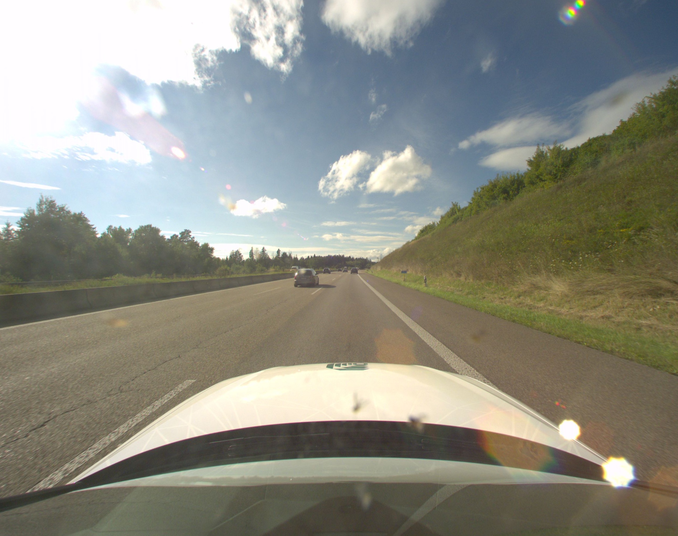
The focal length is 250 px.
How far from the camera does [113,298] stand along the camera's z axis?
1149 centimetres

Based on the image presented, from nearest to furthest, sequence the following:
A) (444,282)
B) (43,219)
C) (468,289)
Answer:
(468,289) < (444,282) < (43,219)

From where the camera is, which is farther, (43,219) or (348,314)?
(43,219)

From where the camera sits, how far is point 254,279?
28396mm

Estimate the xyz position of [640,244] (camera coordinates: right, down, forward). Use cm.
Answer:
(1046, -76, 892)

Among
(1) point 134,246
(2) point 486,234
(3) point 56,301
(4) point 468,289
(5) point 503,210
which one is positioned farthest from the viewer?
(1) point 134,246

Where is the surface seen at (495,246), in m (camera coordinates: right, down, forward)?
(11.71, -1.51, 19.53)

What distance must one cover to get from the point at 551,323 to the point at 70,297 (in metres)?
16.0

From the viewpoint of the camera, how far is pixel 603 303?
26.5 ft

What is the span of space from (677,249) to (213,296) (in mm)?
18220

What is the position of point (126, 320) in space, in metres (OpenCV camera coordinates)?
(-6.66, 1.64, 7.78)

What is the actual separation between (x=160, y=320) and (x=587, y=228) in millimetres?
18896

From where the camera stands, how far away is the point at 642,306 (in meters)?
6.97

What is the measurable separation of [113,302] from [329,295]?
32.5 feet

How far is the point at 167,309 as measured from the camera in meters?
10.0

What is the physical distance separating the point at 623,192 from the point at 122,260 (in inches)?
3184

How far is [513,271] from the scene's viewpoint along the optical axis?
1389cm

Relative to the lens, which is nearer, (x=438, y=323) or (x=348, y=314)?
(x=438, y=323)

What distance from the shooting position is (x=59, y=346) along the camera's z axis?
5.25 m

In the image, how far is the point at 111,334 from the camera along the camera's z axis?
6.20 m

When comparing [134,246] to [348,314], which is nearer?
[348,314]

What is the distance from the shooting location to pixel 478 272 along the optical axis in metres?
16.7

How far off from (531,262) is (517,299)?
276cm
